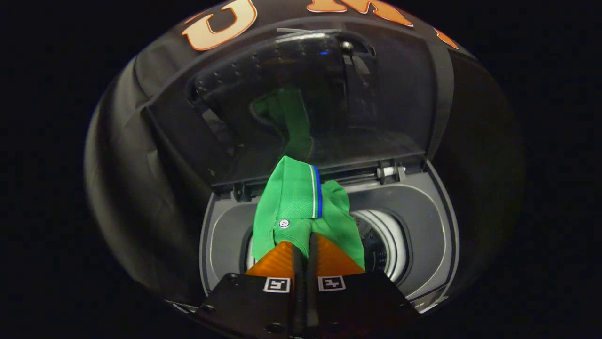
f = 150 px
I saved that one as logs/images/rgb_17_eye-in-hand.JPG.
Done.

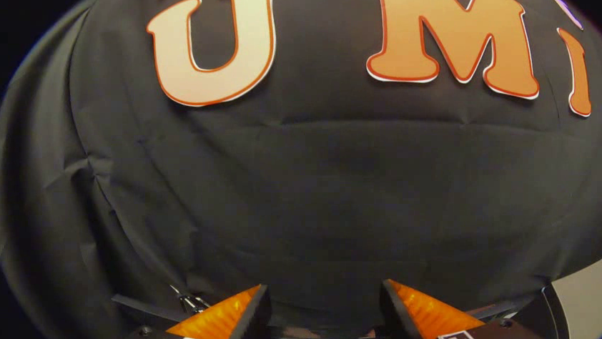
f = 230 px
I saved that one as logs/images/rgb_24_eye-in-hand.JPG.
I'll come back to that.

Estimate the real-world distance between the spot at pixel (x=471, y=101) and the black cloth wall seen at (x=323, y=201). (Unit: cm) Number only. 36.1
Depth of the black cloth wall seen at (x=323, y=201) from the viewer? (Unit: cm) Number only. 45.0
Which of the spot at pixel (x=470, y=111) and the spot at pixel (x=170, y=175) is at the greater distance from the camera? spot at pixel (x=170, y=175)
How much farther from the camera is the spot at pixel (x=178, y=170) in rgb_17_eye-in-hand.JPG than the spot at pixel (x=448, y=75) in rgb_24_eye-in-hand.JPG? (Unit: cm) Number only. 18.6
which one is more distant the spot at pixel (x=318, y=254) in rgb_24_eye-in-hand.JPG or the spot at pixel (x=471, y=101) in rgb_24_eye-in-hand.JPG spot at pixel (x=318, y=254) in rgb_24_eye-in-hand.JPG
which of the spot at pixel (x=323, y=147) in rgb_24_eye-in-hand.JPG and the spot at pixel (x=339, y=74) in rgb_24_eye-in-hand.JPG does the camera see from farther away spot at pixel (x=323, y=147) in rgb_24_eye-in-hand.JPG
